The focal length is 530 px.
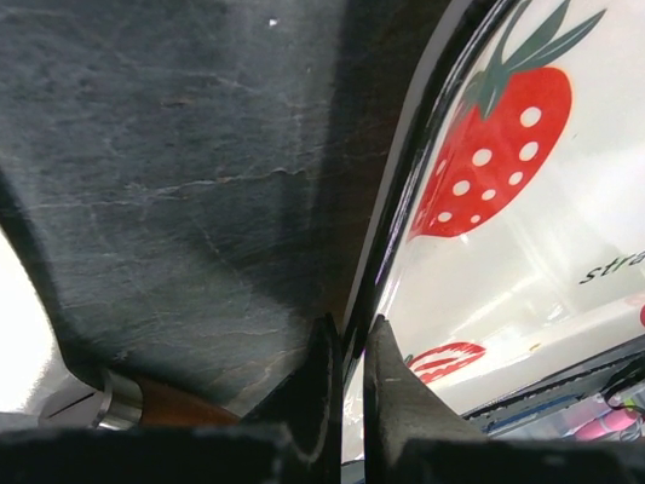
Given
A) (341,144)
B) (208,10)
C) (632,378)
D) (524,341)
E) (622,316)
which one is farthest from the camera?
(632,378)

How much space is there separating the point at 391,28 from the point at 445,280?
0.098 meters

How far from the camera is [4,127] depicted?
0.071m

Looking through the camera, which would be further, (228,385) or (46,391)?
(228,385)

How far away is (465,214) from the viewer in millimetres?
135

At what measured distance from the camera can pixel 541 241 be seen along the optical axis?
17.0 cm

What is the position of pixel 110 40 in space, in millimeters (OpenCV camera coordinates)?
(-26, -25, 67)

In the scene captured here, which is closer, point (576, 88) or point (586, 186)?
point (576, 88)

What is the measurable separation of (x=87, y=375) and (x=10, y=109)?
67 mm

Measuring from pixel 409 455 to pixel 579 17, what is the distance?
0.296ft

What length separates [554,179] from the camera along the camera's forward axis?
0.140m

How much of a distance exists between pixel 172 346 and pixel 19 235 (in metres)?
0.055

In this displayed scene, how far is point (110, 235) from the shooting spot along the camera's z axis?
0.307ft

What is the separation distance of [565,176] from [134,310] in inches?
4.50

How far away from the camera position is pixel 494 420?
0.437 metres

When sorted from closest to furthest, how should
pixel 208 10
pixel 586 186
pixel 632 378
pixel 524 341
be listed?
1. pixel 208 10
2. pixel 586 186
3. pixel 524 341
4. pixel 632 378

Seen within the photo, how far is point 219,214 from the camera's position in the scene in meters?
0.100

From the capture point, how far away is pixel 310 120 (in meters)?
0.090

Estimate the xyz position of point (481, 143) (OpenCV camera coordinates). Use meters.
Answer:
(0.035, -0.021, 0.113)

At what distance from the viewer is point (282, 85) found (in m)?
0.082

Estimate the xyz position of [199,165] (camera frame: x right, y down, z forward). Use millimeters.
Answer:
(-20, -13, 89)

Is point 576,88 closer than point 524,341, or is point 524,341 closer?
point 576,88
